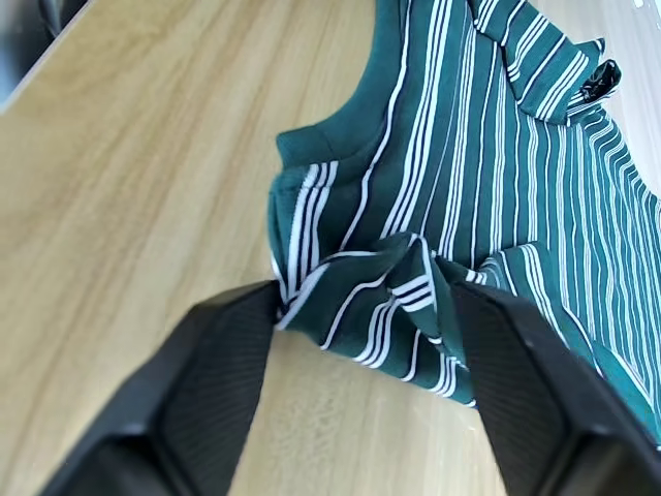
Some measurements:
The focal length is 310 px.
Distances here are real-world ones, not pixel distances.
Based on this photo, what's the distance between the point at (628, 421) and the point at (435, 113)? Around 16.9cm
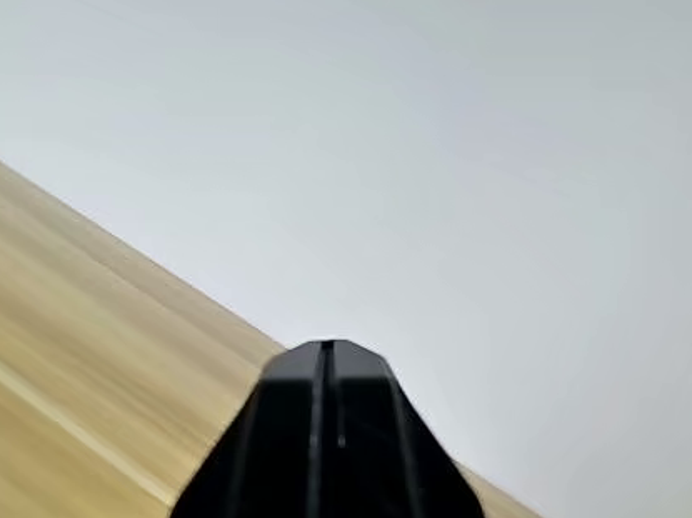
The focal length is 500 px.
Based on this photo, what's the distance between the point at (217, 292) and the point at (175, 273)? Around 6.6cm
